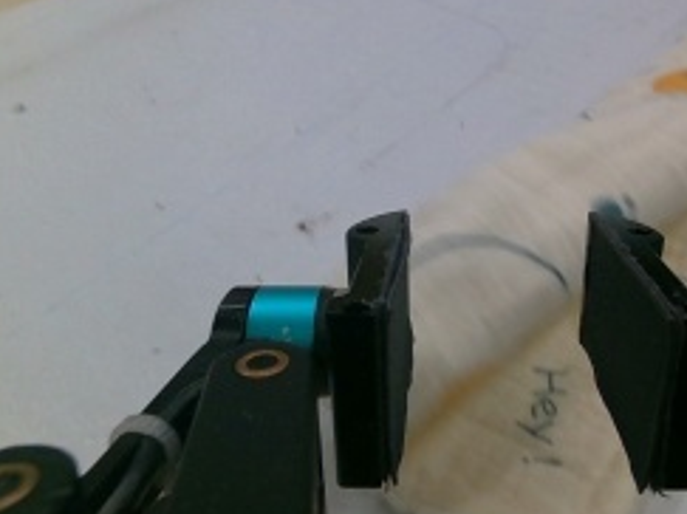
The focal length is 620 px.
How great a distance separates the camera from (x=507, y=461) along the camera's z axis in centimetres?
15.2

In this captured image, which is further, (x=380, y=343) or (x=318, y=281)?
(x=318, y=281)

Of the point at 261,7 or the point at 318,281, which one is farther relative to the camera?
the point at 261,7

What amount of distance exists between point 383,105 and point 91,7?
18.8 cm

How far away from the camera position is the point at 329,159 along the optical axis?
0.257m

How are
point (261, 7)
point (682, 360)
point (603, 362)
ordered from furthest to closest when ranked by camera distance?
point (261, 7) > point (603, 362) > point (682, 360)

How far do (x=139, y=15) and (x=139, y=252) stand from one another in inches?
7.05

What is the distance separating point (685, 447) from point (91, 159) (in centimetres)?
25.4

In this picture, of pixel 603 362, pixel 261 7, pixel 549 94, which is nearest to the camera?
pixel 603 362

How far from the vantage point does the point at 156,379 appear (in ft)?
0.644

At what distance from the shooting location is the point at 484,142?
10.08 inches

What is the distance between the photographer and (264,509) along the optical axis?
53mm

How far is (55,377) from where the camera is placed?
20.1 cm

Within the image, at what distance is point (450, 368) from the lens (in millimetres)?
158

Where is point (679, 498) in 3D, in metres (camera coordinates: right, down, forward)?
(0.090, 0.065, 0.154)

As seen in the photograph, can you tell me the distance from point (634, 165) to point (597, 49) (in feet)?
0.427

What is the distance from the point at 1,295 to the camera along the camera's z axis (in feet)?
0.735

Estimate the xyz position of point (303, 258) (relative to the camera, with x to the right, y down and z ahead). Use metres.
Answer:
(-0.013, 0.000, 0.222)

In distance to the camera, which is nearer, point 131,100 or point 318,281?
point 318,281

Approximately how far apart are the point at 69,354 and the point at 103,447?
36 mm

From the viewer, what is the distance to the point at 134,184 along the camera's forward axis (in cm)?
25.6

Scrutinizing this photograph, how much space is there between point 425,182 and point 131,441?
0.190 metres

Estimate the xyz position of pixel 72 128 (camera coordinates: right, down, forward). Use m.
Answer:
(-0.115, -0.056, 0.284)
